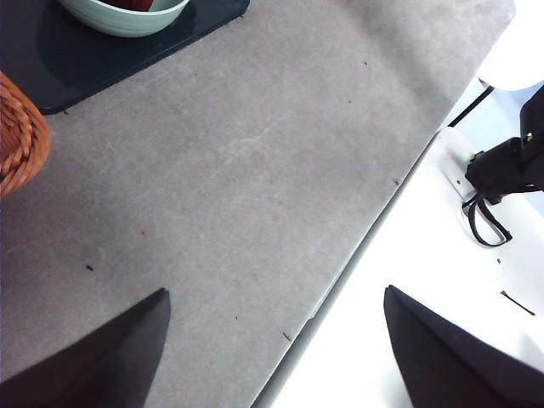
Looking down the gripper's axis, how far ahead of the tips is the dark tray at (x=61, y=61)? 8.6 in
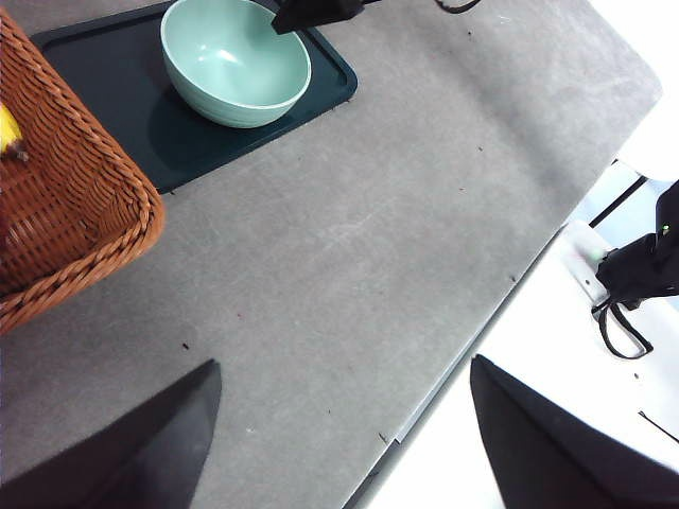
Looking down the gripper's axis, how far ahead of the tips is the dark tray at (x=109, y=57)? 13.0 in
